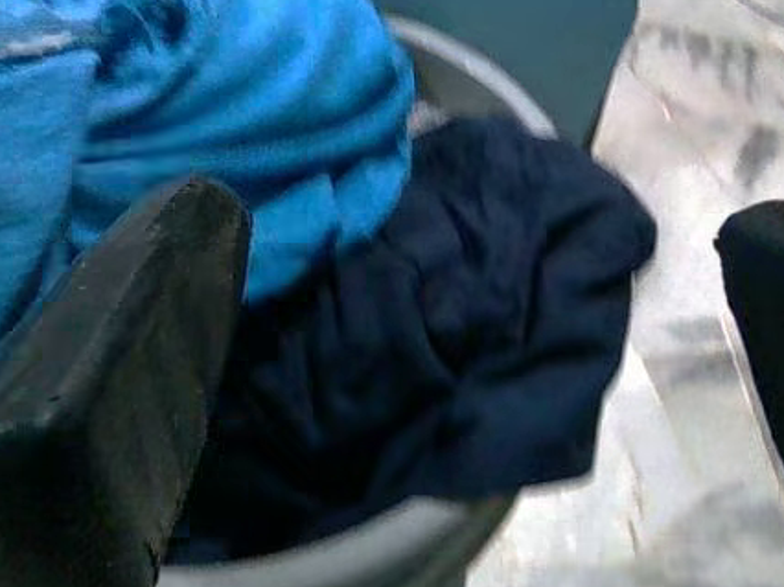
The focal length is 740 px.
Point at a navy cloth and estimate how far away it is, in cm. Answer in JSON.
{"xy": [444, 361], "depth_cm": 30.5}
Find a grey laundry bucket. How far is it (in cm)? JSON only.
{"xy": [402, 562], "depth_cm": 25.0}
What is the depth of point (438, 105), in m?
0.426
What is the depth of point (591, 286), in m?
0.302
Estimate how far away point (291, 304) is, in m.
0.307
